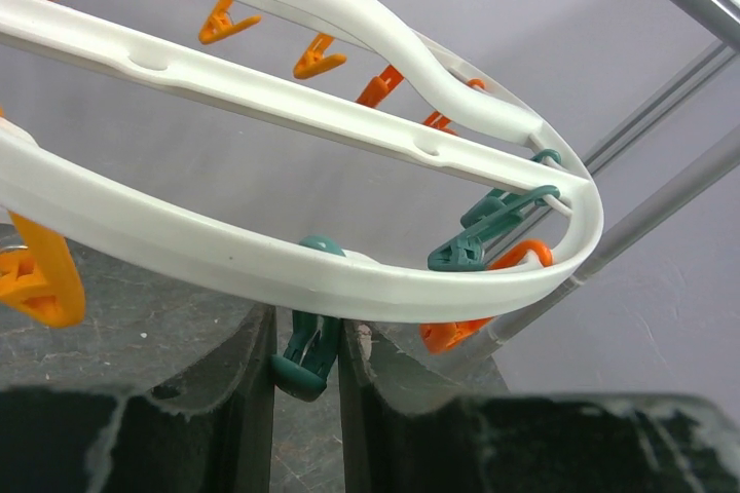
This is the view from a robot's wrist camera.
Looking at the image, is the rack pole located at (718, 159) situated on the gripper's left or right?
I'm going with right.
Advance the TCP 0.09 metres along its approach direction: would it remain short of the rack pole located at (718, 159)? Reply YES or NO.
YES
